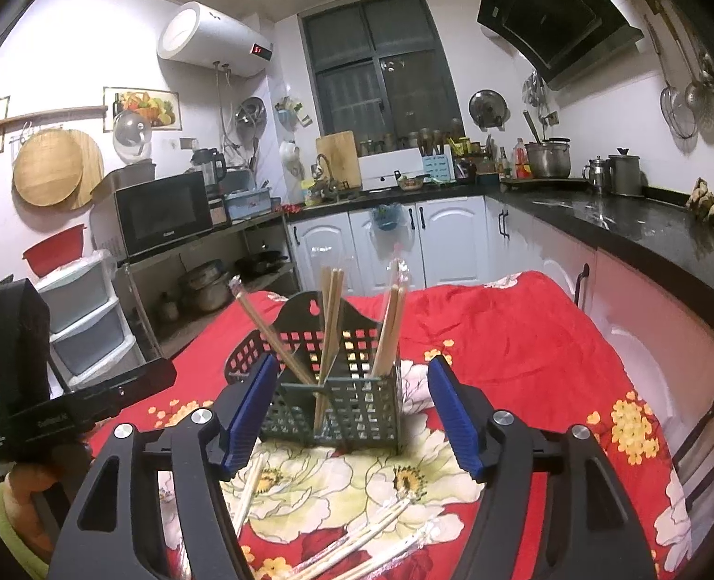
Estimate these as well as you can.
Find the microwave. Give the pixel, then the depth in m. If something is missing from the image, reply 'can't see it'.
(164, 216), 0.89m
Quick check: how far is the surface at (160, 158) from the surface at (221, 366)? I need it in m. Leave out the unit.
1.45
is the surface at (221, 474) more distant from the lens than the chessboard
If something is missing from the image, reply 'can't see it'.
can't see it
